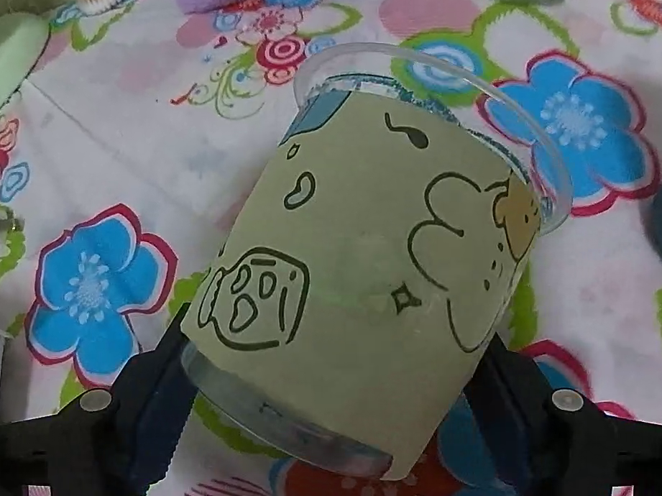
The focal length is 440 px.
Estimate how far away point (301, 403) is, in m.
0.065
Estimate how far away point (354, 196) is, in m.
0.075
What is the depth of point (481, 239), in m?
0.076
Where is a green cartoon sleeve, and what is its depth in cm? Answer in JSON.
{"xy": [377, 262], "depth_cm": 7.0}
